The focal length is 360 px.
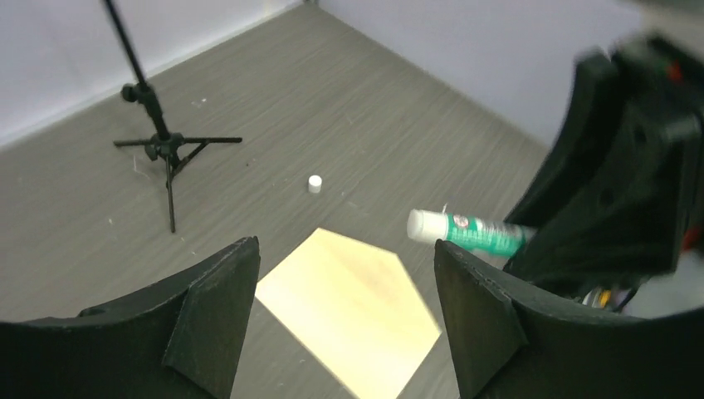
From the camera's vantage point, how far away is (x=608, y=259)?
186 millimetres

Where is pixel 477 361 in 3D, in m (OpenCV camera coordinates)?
(0.035, 0.044, 0.100)

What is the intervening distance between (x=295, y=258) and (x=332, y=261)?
52 millimetres

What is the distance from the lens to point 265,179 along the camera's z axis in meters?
0.558

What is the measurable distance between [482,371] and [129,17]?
28.35 inches

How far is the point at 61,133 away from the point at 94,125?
0.147ft

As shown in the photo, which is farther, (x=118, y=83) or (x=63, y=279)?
(x=118, y=83)

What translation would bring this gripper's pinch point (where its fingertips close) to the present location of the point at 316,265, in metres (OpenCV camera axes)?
(-0.045, 0.069, 0.343)

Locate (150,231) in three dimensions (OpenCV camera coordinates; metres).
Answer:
(-0.273, 0.040, 0.484)

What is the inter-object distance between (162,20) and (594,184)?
71.7 cm

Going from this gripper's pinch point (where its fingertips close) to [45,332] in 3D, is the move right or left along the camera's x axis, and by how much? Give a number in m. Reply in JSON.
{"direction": "left", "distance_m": 0.037}

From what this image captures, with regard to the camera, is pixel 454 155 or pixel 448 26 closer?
pixel 454 155

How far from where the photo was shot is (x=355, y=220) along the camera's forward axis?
0.543 meters

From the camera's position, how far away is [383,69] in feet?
2.477

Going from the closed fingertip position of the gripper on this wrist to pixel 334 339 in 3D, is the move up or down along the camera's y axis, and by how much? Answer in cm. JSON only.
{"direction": "down", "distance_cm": 15.2}

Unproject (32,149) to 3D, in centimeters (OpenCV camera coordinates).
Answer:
(-47.3, -7.8, 52.6)

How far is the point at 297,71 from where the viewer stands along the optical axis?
0.711m

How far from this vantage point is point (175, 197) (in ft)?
1.699

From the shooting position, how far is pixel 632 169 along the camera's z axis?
0.459 feet

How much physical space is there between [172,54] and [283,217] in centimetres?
41.3

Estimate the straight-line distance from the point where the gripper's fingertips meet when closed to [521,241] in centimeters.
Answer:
11.0

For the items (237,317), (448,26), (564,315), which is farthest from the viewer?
(448,26)

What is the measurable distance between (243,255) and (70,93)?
636mm

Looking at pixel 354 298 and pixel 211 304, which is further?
pixel 354 298

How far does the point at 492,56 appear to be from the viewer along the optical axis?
69.0 cm

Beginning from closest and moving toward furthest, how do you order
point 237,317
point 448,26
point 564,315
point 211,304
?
point 564,315 → point 211,304 → point 237,317 → point 448,26

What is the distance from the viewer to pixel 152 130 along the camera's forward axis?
578 mm
